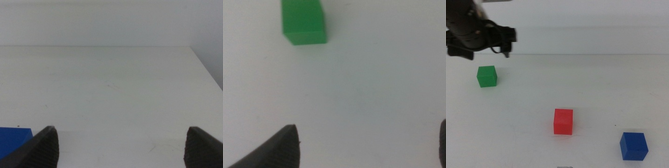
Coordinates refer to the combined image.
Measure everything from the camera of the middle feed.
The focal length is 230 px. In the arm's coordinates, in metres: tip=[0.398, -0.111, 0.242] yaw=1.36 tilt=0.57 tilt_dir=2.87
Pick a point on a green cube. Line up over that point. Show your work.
Green cube: pixel (303, 20)
Spot straight below the gripper: (364, 130)
Gap right in the image ≈ -0.076 m
Gap up in the image ≈ 0.146 m
Image right, in the arm's axes = (cos(yaw), sin(yaw)) = (cos(1.36), sin(1.36)) = (0.209, 0.978)
Image up, in the arm's axes = (-sin(yaw), cos(yaw)) = (-0.978, 0.209)
Move = gap right * image right + gap up * image up = -0.076 * (0.209, 0.978) + 0.146 * (-0.978, 0.209) = (-0.159, -0.044) m
New position = tip + move = (0.398, -0.111) + (-0.159, -0.044) = (0.239, -0.155) m
Distance to move = sqrt((-0.159)^2 + (-0.044)^2) = 0.165 m
Lined up to begin with (within 0.02 m)? 0.165 >= 0.02, so no
